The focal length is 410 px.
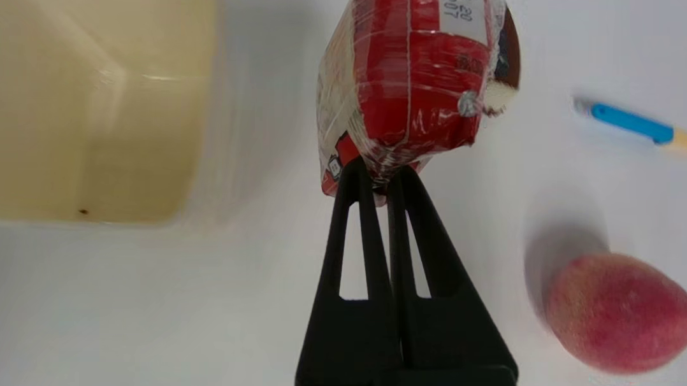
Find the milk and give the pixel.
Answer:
[411, 63]

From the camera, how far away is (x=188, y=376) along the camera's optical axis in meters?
0.24

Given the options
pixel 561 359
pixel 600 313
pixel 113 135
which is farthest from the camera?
pixel 561 359

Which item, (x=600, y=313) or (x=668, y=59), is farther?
(x=668, y=59)

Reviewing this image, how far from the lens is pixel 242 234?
0.876 ft

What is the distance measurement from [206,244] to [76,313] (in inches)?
3.22

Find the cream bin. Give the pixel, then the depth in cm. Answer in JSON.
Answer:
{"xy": [64, 94], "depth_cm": 23.1}

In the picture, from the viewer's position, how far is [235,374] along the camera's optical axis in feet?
0.82

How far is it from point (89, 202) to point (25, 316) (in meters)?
0.07

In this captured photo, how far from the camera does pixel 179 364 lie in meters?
0.25

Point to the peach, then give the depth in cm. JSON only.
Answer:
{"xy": [621, 314], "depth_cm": 23.4}

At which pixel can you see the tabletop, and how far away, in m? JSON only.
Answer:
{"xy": [127, 311], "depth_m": 0.247}

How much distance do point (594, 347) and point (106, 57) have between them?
13.66 inches

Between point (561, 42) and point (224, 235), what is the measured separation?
1.031 ft

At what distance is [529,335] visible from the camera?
0.29 m

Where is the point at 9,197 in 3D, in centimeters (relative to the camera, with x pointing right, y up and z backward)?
(-15.6, -0.2, -19.3)

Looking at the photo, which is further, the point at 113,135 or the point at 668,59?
the point at 668,59

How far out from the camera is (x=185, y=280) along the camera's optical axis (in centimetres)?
25.6

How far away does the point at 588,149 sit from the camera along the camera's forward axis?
0.33 m

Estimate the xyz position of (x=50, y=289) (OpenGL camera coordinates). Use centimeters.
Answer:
(-17.2, -5.7, -24.2)

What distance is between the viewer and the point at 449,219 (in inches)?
11.55
